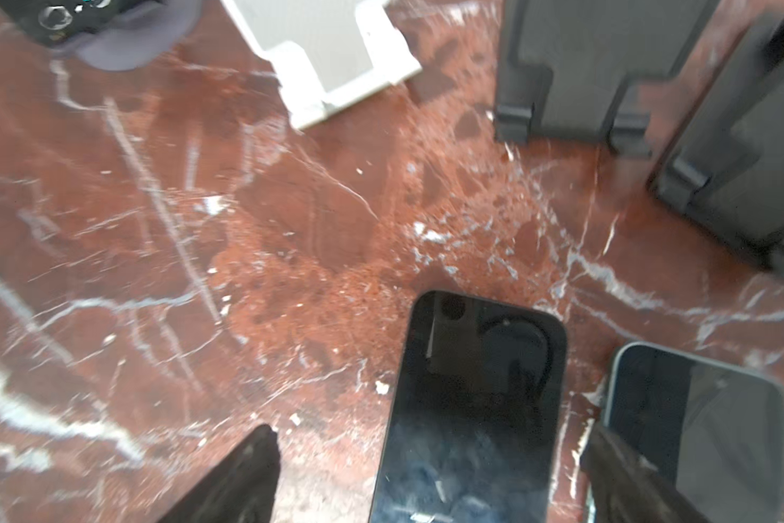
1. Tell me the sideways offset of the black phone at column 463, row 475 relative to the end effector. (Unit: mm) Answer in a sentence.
Centering the tool tip on the black phone at column 463, row 475 calls for a sideways translation of 17 millimetres right.
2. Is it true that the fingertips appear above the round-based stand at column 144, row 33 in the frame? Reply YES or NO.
NO.
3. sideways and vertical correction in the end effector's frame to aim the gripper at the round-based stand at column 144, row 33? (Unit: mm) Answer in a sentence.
The alignment correction needed for the round-based stand at column 144, row 33 in the gripper frame is 162 millimetres left and 93 millimetres up.
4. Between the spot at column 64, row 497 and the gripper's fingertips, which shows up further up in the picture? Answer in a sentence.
The gripper's fingertips are further up in the picture.
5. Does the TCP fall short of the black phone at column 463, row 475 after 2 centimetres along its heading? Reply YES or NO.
YES
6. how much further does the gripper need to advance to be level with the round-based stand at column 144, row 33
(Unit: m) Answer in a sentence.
Moving straight along its axis, the tool tip reaches the level of the round-based stand at column 144, row 33 after 0.178 metres.
